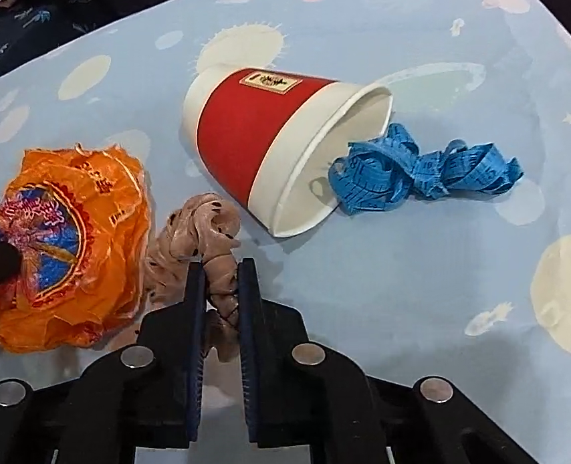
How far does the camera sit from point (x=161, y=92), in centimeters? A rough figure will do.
The depth is 26 cm.
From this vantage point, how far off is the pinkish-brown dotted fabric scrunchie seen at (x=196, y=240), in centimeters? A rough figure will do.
13 cm or so.
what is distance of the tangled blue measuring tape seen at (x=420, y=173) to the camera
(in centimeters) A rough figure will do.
The depth is 16 cm.
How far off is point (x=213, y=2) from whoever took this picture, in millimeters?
About 302 mm from the camera.
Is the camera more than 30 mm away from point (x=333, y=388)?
yes
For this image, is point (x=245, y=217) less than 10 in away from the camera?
yes
